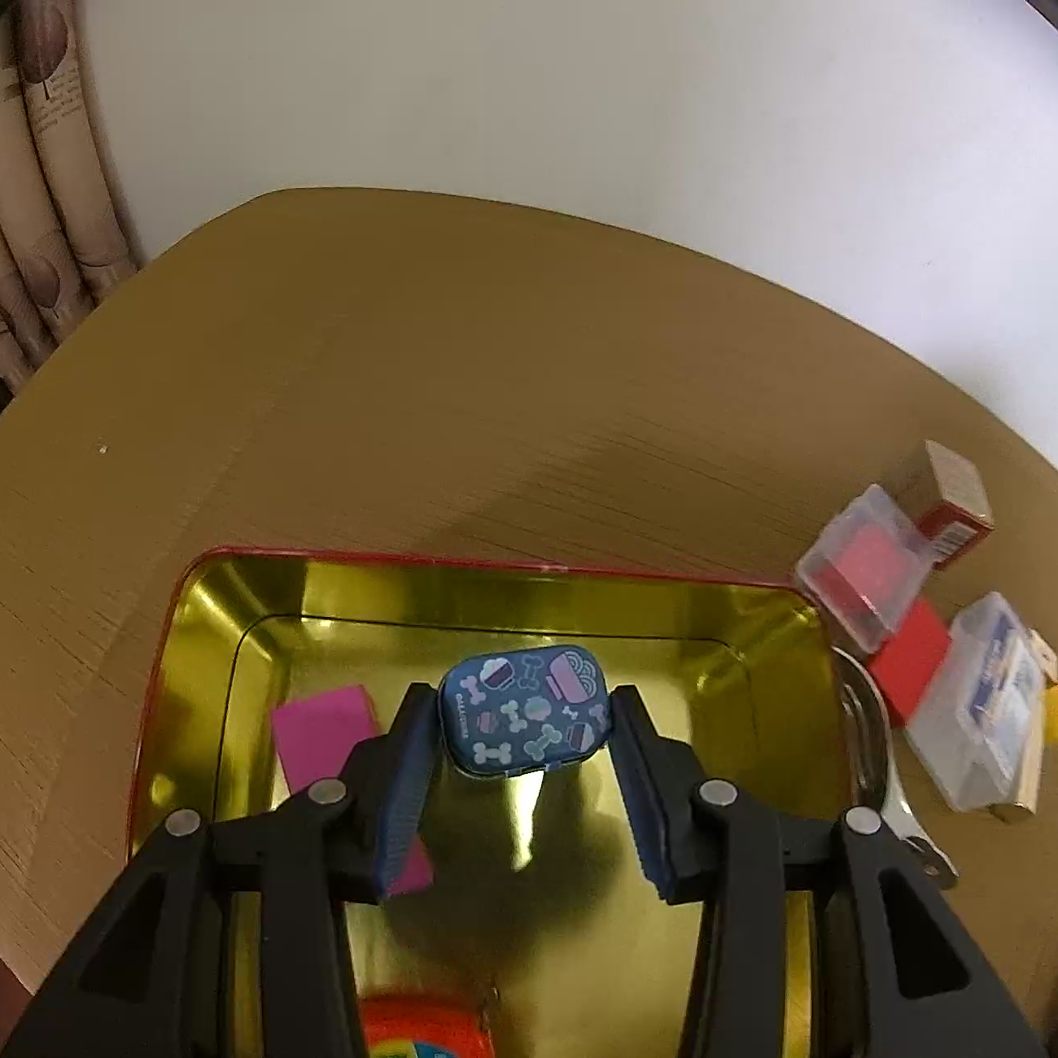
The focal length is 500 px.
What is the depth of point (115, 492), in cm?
18.3
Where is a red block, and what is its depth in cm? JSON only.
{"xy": [911, 660], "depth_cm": 16.2}
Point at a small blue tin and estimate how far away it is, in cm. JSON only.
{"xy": [524, 709], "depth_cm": 11.0}
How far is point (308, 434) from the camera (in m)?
0.207
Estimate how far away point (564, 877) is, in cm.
13.2
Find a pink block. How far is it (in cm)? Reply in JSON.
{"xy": [325, 733], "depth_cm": 12.6}
